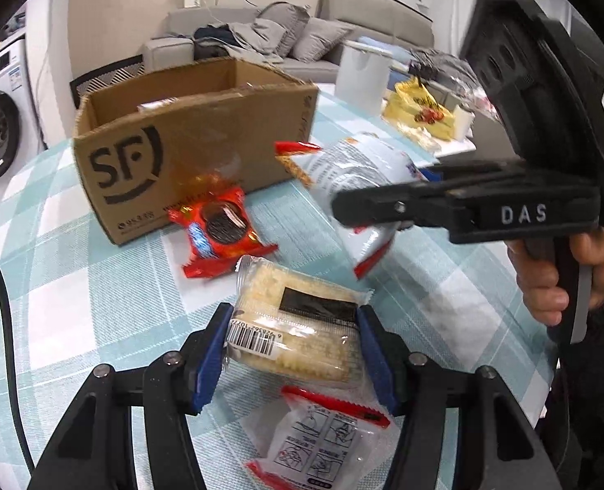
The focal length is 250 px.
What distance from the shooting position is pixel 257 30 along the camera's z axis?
3.965 feet

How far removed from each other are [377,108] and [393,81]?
452 millimetres

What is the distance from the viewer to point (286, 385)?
0.155 metres

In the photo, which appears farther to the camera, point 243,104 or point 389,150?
point 243,104

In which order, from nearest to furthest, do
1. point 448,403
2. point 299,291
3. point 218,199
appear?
point 448,403 < point 299,291 < point 218,199

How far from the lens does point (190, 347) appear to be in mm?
78

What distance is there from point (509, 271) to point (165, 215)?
1.445 feet

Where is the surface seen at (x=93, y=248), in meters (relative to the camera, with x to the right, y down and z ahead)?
(-0.213, 0.004, 0.194)

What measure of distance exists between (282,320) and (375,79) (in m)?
0.808

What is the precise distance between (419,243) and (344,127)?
27.9 cm

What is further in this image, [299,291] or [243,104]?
[243,104]

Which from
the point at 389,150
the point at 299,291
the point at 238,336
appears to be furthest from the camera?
the point at 389,150

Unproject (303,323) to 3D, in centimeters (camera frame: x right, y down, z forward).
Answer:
(0.1, 3.4, 10.6)

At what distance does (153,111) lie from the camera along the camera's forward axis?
0.473 ft

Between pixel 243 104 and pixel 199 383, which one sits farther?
pixel 243 104

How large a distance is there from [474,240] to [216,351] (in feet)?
0.393

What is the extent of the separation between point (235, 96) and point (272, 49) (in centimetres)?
160.3

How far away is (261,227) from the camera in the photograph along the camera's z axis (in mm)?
246

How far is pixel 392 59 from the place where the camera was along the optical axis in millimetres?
605

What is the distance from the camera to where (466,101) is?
952 mm

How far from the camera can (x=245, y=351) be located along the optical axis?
0.309 ft

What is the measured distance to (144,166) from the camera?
0.561 ft

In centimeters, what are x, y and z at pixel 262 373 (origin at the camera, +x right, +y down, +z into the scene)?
(-2.7, 8.9, 15.9)
